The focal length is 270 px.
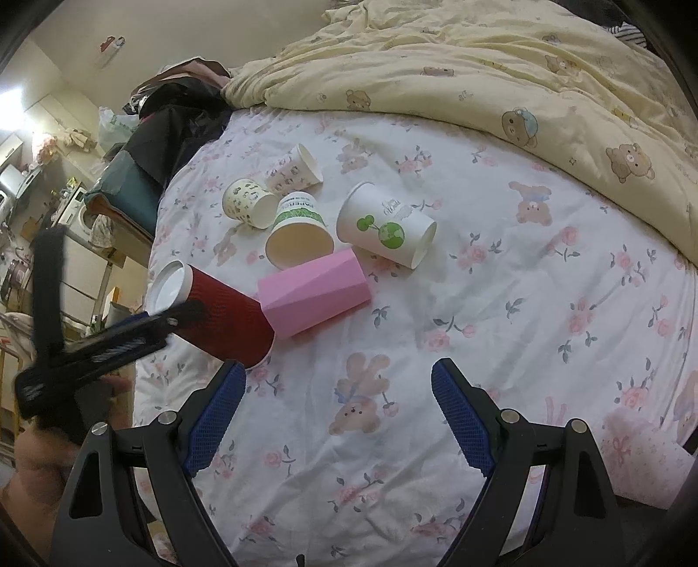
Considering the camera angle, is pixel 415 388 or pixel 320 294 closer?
pixel 415 388

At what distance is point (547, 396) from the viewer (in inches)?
5.86

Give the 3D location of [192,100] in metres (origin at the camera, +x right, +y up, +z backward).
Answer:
(-0.606, 0.790, -0.789)

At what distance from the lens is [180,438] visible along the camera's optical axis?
6.3 centimetres

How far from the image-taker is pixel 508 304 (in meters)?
0.201

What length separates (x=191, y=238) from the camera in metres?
0.447

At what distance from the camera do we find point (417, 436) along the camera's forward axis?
0.605 feet

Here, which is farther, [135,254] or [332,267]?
[135,254]

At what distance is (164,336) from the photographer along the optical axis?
0.456ft

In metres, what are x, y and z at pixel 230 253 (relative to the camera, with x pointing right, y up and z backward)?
(-0.163, 0.057, -0.384)

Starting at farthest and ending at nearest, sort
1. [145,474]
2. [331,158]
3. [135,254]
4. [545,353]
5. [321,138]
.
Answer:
1. [135,254]
2. [321,138]
3. [331,158]
4. [145,474]
5. [545,353]

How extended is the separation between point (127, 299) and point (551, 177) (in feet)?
7.150

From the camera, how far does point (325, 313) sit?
0.247 metres

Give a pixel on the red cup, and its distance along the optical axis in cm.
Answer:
(223, 314), 22.7 cm

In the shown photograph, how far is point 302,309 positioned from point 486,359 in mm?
164

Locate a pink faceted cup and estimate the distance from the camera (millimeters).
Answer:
(314, 295), 233 millimeters

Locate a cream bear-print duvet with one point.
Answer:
(502, 66)

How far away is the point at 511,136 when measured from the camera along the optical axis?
9.42 inches

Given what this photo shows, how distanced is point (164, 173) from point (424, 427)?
2.661ft

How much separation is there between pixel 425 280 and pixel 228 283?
262 mm
